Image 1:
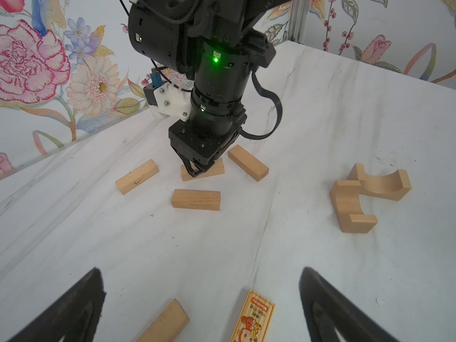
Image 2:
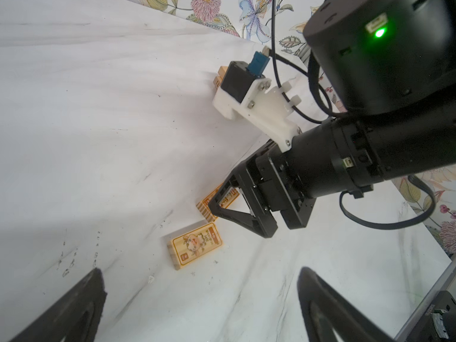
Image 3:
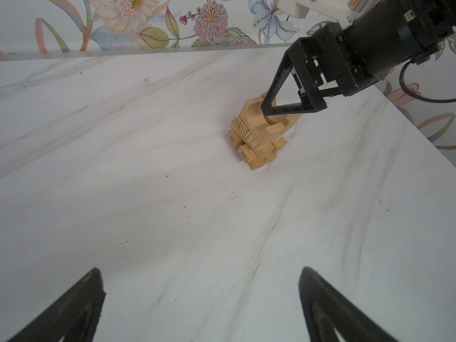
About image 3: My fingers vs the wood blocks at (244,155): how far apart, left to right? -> right by 7.1 centimeters
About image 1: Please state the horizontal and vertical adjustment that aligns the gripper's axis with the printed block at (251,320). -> right by 5.3 centimeters / down by 13.9 centimeters
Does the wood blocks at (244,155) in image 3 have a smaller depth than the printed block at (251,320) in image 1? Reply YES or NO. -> NO
